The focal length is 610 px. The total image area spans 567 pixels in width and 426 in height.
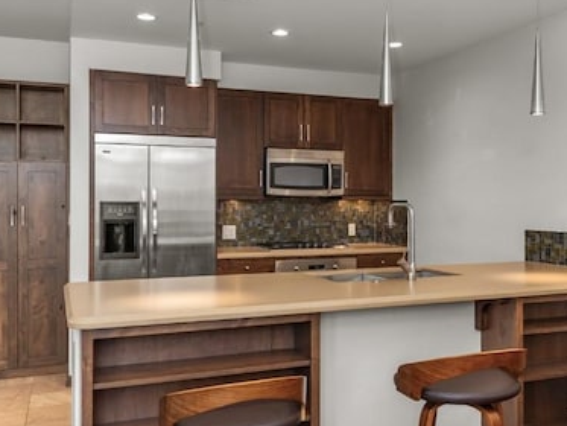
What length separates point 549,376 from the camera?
282 cm

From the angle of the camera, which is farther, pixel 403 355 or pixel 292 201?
pixel 292 201

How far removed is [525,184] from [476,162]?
59 cm

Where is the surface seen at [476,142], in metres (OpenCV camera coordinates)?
(1.48, -0.54, 4.58)

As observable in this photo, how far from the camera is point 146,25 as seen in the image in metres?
4.06

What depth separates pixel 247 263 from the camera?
191 inches

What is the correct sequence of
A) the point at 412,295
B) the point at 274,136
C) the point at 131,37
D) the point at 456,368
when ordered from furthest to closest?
the point at 274,136 > the point at 131,37 > the point at 412,295 > the point at 456,368

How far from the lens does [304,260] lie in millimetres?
4966

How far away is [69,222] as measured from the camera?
4610mm

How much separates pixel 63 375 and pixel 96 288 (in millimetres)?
2359

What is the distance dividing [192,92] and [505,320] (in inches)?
113

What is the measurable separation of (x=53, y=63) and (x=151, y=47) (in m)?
0.96

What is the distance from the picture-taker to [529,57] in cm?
400

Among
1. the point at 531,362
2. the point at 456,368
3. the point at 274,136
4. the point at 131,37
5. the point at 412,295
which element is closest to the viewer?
the point at 456,368

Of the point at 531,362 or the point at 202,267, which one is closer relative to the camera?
the point at 531,362

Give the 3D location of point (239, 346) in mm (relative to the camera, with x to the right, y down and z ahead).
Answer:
(-182, 556, 2536)

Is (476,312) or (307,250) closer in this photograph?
(476,312)

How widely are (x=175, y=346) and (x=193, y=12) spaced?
1.33 metres

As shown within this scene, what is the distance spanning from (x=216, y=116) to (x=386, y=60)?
92.1 inches

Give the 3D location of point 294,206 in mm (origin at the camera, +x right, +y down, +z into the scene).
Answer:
(103, -64, 5658)

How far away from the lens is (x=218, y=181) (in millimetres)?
5139

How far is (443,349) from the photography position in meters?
2.82

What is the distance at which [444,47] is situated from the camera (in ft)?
15.2
